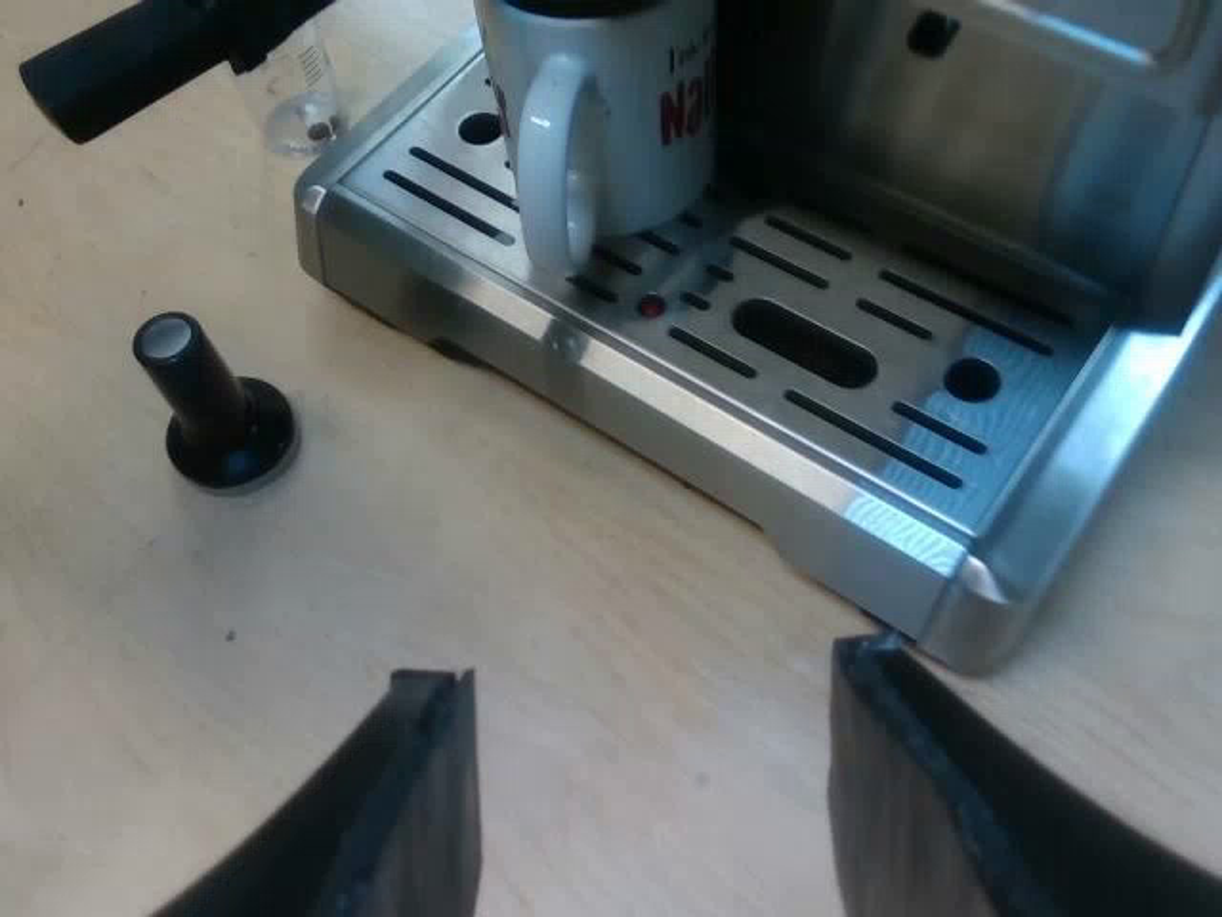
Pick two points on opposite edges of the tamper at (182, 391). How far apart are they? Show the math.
True size ≈ 7.2 cm
Endpoints: (131, 348), (275, 471)
Size in the image = √((275 - 131)² + (471 - 348)²) = 189 px
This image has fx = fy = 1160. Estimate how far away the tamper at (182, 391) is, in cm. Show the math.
Depth = focal length · true size / size in the image = 1160 · 7.2 / 189 = 44.2 cm
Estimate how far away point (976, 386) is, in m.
0.396
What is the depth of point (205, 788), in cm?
39.8
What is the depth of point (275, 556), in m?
0.441
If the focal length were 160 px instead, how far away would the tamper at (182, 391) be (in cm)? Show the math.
Depth = focal length · true size / size in the image = 160 · 7.2 / 189 = 6.1 cm
